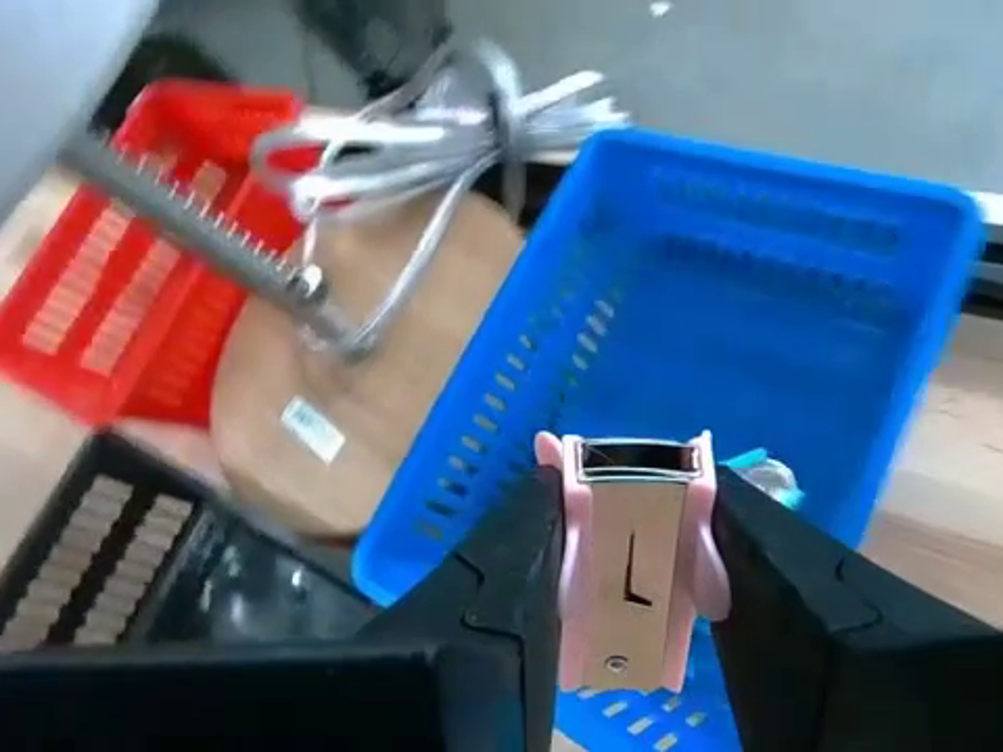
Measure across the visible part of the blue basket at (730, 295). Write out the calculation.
Physical span ≈ 11.1 cm
Edge pixels: (484, 317), (878, 487)
Apparent span = sqrt((878 - 484)^2 + (487 - 317)^2) = 429 px
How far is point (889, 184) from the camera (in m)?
0.164
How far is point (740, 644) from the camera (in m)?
0.083
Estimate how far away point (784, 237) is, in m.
0.199
